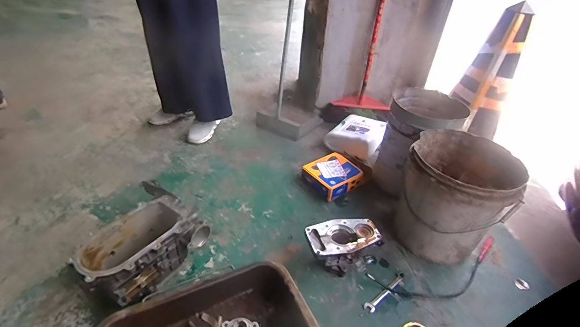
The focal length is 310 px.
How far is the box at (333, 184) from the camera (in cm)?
121.7
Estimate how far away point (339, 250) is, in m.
0.85
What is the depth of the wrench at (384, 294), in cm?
85.9
